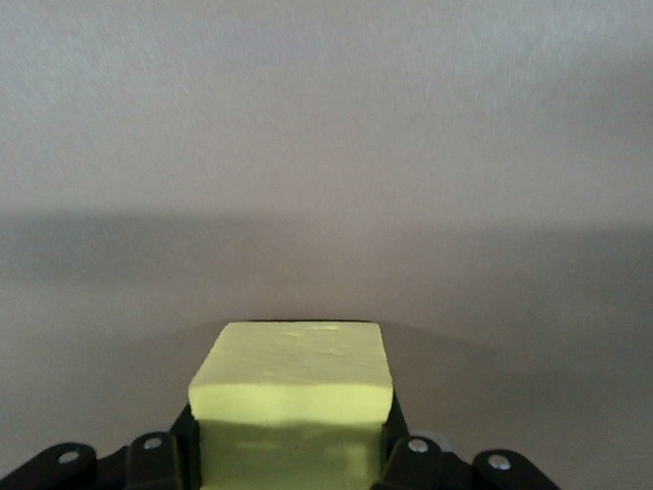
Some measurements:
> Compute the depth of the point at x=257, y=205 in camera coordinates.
174 mm
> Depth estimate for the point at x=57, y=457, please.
103 mm
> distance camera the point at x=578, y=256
175 mm
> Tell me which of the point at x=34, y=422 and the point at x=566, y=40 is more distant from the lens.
the point at x=34, y=422
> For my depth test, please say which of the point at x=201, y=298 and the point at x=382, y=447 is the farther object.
the point at x=201, y=298
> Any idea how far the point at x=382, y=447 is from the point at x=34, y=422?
171 mm
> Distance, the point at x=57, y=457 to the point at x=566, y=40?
206 mm
